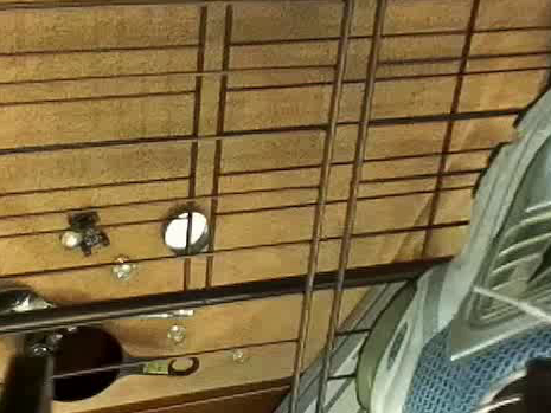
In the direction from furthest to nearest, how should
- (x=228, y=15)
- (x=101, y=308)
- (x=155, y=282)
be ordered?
(x=155, y=282), (x=228, y=15), (x=101, y=308)

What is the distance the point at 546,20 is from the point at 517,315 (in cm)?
47.9

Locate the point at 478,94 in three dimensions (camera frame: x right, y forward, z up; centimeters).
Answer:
(17.8, 85.0, 9.9)

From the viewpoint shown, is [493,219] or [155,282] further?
[155,282]

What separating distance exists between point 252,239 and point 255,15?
0.665ft

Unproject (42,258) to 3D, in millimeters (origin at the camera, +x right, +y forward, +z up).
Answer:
(-199, 723, -43)

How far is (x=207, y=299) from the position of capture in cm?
64.3

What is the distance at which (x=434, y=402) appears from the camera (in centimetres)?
45.4

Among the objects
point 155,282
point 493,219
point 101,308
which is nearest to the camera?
point 493,219

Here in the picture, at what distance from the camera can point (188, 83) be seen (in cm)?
72.1

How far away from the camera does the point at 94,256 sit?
0.744 metres

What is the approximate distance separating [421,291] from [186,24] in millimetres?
327

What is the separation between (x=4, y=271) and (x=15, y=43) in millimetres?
193

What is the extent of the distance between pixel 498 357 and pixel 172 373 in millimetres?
416

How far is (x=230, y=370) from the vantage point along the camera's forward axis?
34.18 inches

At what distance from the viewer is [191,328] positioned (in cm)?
81.9

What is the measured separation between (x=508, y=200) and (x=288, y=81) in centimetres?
33.1

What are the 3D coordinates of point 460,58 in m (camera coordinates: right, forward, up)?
(0.155, 0.813, 0.126)

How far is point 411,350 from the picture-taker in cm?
47.1

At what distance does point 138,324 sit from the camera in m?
0.790

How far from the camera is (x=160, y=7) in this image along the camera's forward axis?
68.7cm

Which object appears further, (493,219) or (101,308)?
(101,308)
